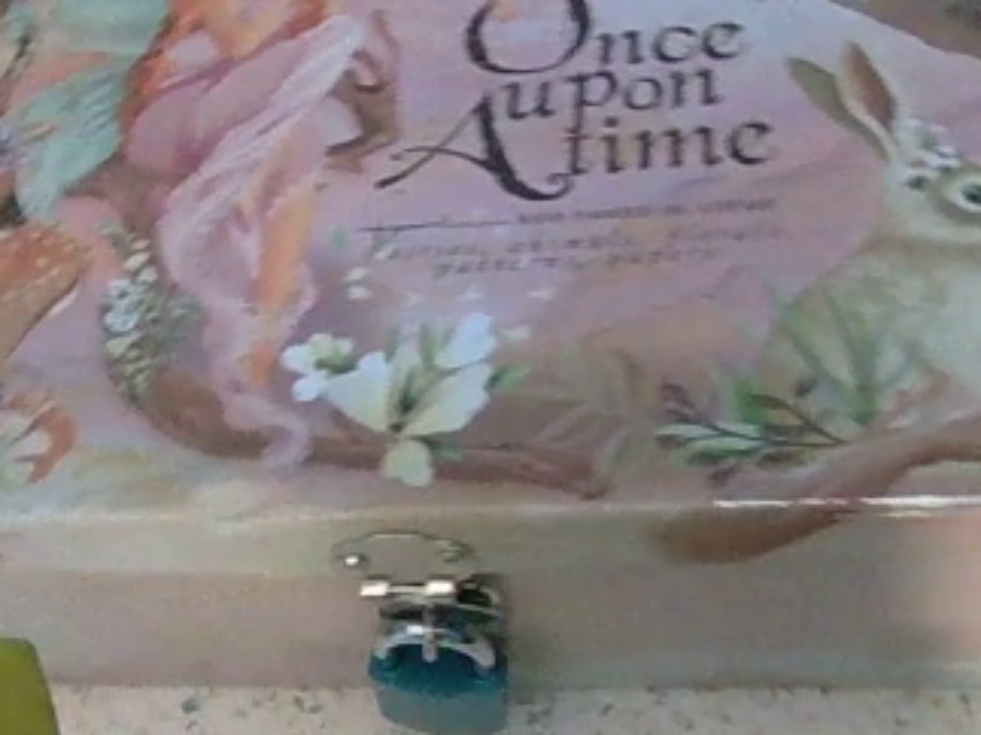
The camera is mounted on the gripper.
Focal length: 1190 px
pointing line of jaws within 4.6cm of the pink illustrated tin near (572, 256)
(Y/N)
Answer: Y.
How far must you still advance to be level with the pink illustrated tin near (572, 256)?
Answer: 117mm.
